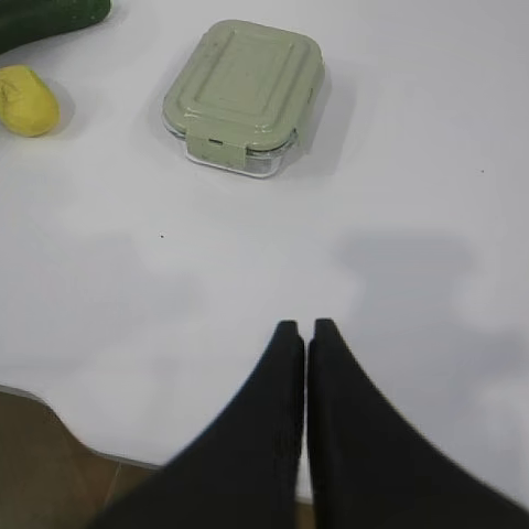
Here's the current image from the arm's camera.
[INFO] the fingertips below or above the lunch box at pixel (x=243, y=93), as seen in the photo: below
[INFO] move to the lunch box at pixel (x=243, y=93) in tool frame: 41 millimeters to the left, 7 millimeters up and 330 millimeters forward
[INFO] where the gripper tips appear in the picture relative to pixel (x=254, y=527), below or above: above
